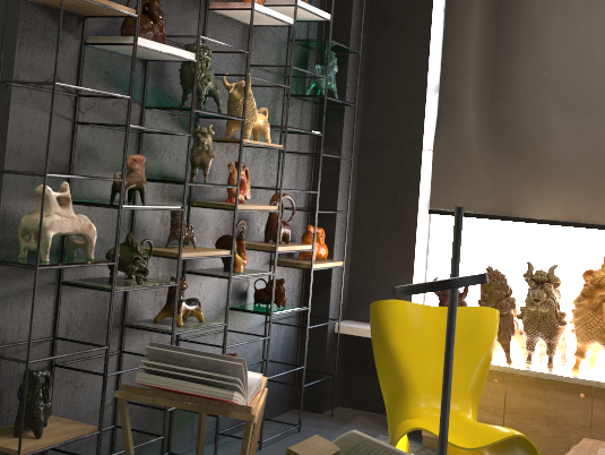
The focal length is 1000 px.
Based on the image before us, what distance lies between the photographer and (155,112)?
4695 millimetres

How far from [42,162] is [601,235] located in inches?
146

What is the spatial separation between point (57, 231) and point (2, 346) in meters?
0.51

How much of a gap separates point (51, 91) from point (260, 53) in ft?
6.15

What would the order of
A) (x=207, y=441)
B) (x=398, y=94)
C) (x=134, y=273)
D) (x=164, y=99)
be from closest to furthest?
(x=134, y=273), (x=164, y=99), (x=207, y=441), (x=398, y=94)

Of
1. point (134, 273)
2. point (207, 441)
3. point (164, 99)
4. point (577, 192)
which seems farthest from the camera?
point (577, 192)

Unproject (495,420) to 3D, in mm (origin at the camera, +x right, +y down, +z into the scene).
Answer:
(1053, 1043, 5673)

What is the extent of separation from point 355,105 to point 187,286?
2075 millimetres

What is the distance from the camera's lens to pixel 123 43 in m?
4.05

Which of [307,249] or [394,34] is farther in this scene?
[394,34]

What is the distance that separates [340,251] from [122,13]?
2939 mm

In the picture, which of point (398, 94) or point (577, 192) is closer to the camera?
point (577, 192)

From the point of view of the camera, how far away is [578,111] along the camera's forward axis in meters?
6.05

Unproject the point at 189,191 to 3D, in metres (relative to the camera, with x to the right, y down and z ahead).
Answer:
(-0.57, -0.18, 5.06)

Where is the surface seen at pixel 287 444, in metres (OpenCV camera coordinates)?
(-0.08, 1.18, 5.66)

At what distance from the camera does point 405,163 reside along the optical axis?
6.50 m

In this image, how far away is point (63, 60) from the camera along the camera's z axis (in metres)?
4.03

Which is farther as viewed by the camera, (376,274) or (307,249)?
(376,274)

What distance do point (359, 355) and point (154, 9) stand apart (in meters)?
3.15

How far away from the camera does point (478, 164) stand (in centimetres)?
630

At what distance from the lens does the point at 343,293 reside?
6.60m

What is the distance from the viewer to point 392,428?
4999 mm

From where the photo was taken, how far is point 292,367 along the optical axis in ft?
21.1
